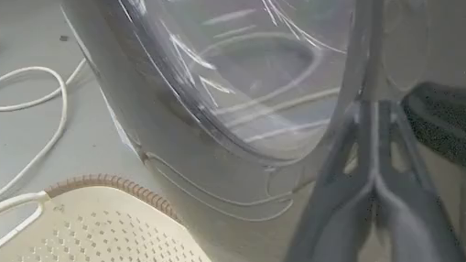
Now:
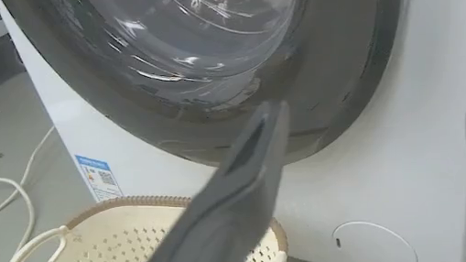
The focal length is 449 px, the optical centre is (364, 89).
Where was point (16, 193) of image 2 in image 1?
[57, 92]
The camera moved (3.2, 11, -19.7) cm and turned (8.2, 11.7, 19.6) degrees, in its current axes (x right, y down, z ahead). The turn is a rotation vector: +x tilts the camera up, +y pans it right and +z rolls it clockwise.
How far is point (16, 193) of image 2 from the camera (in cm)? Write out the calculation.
Match in image 1: (57, 92)
Lens distortion: too large to triangulate
Depth: about 83.0 cm
